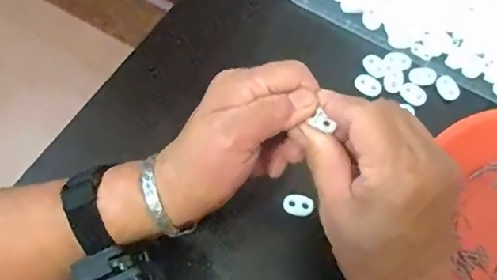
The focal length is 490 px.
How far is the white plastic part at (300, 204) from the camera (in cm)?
37.6
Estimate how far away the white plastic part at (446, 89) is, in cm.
41.3
